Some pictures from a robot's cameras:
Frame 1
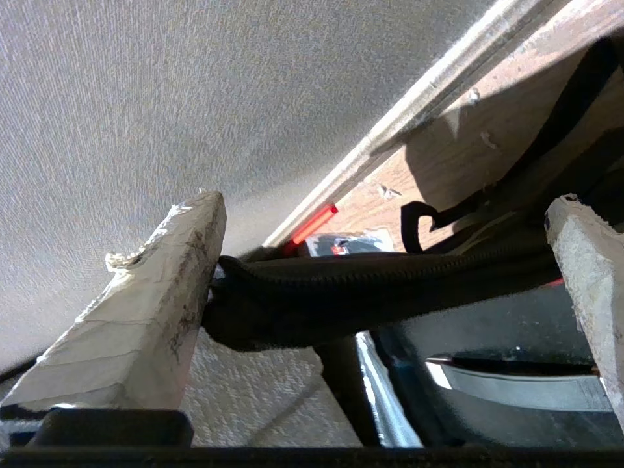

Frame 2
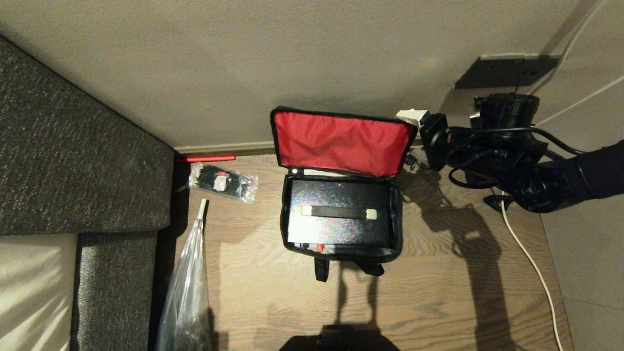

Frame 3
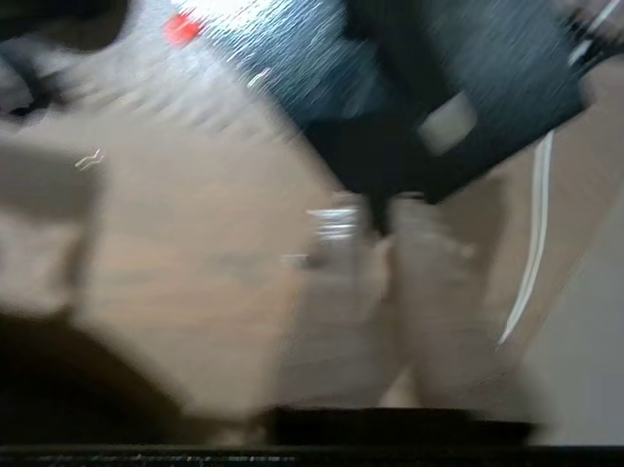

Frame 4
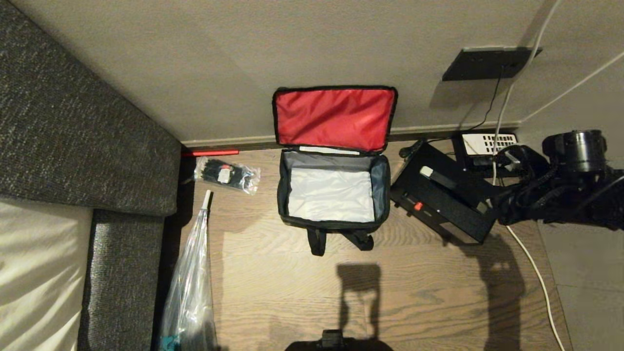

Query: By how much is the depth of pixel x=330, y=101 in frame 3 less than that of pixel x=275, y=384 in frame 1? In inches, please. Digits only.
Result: 18.1
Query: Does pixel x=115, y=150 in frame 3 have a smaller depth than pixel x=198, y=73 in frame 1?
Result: Nope
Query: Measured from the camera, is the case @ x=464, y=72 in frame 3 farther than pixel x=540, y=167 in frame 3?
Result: Nope
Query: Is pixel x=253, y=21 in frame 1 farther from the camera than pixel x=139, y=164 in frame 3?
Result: Nope
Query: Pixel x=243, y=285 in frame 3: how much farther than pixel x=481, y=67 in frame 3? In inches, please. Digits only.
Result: 9.6
